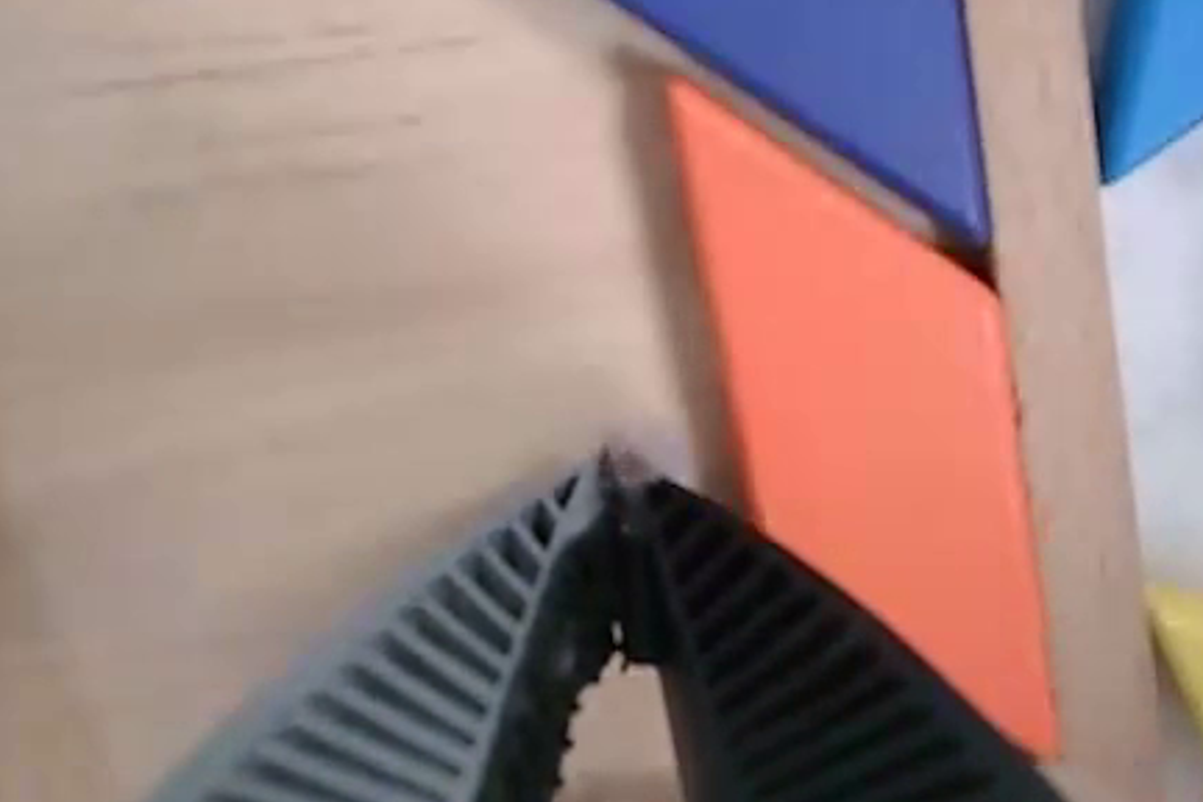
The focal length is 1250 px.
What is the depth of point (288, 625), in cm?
12.2
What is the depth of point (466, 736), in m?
0.090
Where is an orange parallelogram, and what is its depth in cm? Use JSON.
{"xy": [864, 352], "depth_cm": 11.0}
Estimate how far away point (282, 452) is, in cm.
11.8
